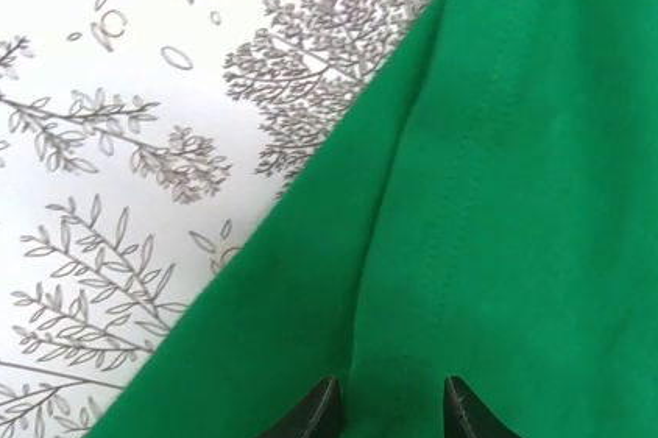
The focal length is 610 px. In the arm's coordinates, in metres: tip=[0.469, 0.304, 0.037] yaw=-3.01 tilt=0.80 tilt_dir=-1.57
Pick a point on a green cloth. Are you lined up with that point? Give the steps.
Green cloth: pixel (601, 203)
Going straight down, the gripper lands at: (385, 383)
Error right in the image ≈ 0.059 m
Error up in the image ≈ 0.048 m
Image right, in the arm's axes = (cos(yaw), sin(yaw)) = (cos(-3.01), sin(-3.01)) = (-0.991, -0.131)
Image up, in the arm's axes = (-sin(yaw), cos(yaw)) = (0.131, -0.991)
Move = error right × image right + error up × image up = 0.059 × (-0.991, -0.131) + 0.048 × (0.131, -0.991) = (-0.052, -0.055) m
Target = tip + move = (0.469, 0.304) + (-0.052, -0.055) = (0.417, 0.249) m
Length of the move = √((-0.052)² + (-0.055)²) = 0.076 m
Lined up (within 0.02 m)? 0.076 ≥ 0.02, so no
